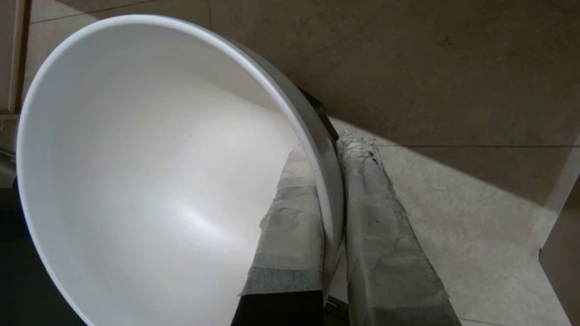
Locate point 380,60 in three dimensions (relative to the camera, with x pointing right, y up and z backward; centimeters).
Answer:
(16.5, 18.8, -66.3)

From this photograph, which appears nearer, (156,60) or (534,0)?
(156,60)

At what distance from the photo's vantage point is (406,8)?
2.073ft

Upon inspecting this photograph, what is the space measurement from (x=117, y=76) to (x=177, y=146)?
4.1 cm

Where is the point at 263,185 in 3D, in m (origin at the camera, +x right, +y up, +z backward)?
(-0.012, -0.010, -0.166)

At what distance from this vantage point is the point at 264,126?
0.526ft

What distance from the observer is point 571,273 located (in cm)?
44.8

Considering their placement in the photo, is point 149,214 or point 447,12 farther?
point 447,12

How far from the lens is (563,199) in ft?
1.897

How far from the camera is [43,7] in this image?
0.984 m

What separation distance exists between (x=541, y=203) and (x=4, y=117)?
1.369m

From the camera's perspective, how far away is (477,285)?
0.656 m

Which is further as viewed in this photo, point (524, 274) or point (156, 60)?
point (524, 274)

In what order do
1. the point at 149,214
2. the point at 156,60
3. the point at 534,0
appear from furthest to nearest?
the point at 534,0 → the point at 149,214 → the point at 156,60

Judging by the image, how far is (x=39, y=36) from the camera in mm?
1009

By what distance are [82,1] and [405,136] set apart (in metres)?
0.854

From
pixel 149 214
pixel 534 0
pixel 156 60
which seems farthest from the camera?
pixel 534 0

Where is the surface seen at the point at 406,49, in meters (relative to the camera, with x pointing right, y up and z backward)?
(0.208, 0.202, -0.642)

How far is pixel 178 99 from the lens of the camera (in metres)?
0.153

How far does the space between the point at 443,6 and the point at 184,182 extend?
1.974ft

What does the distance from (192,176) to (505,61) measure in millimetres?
600

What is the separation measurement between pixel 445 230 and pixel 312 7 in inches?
19.30

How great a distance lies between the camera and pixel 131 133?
15.5 cm
